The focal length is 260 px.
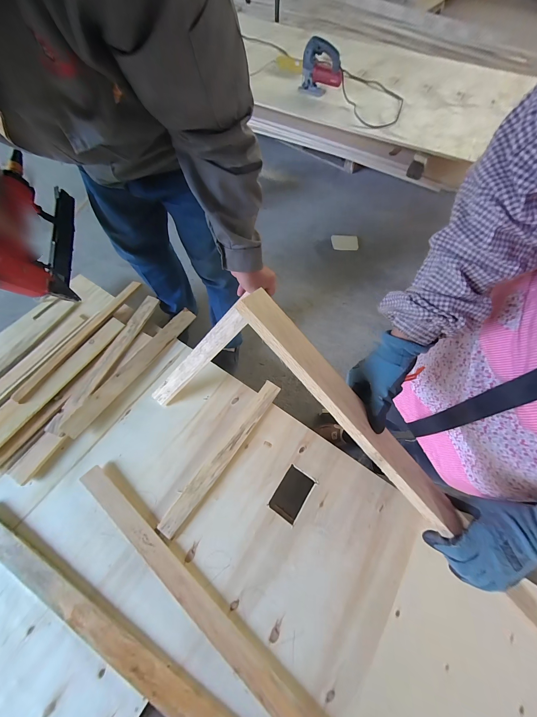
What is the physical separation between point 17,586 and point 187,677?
0.51 meters

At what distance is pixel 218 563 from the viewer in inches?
28.62

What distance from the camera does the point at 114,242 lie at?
0.78m

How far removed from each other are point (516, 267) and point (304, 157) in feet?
6.36

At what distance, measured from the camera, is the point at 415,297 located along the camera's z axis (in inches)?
12.08

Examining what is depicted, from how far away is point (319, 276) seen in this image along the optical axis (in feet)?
4.52

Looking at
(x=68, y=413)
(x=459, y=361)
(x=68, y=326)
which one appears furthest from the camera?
(x=68, y=326)

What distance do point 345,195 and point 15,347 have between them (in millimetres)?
1847

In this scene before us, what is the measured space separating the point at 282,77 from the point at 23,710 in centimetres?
267.9

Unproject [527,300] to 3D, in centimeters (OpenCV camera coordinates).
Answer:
(32.1, -7.2, 32.4)

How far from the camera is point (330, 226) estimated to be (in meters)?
1.54

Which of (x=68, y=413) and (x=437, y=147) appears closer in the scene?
(x=68, y=413)

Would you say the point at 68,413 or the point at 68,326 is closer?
the point at 68,413

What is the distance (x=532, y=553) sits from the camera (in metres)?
0.31

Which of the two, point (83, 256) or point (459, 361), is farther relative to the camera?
point (83, 256)

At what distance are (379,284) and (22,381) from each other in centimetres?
156.3

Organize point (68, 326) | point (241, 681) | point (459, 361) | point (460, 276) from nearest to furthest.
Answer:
point (460, 276), point (459, 361), point (241, 681), point (68, 326)

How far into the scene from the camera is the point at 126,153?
40.4 cm

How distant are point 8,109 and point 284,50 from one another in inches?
80.82

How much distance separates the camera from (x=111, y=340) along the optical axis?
990mm

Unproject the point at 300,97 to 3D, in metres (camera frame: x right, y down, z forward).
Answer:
(0.182, -1.460, 1.458)

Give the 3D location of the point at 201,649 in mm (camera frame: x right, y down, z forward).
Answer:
(-168, 733, 657)

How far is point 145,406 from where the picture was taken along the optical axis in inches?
36.46
